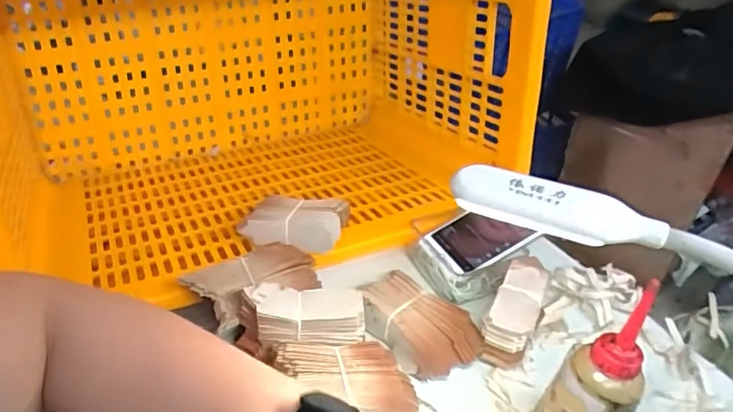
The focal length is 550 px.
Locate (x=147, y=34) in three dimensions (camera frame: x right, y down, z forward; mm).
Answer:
(-329, -258, 783)

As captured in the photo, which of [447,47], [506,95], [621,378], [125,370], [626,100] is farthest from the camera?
[626,100]

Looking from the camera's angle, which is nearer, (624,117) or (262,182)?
(262,182)

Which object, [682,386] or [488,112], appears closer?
[682,386]

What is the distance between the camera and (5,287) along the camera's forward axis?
28.3cm

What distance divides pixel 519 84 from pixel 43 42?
2.104 feet

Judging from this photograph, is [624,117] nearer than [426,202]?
No

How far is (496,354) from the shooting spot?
1.786ft

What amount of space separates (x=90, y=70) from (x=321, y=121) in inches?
15.36

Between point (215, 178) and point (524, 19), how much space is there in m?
0.478

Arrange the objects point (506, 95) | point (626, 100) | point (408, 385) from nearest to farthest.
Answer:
point (408, 385)
point (506, 95)
point (626, 100)

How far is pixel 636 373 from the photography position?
0.439 m

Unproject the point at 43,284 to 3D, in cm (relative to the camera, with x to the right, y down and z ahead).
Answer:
(-18.5, 4.5, 29.6)

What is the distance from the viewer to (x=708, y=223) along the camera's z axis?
1618 millimetres

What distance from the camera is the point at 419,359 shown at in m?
0.537

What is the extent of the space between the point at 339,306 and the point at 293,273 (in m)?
0.074

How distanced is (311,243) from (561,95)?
1285mm

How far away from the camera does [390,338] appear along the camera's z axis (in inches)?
21.85

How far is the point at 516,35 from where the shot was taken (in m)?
0.666

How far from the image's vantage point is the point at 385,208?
72.8 centimetres

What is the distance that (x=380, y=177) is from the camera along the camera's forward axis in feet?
2.657

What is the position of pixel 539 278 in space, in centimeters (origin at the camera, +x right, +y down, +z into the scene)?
(17.3, 7.3, 58.9)

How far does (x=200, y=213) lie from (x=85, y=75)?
278mm
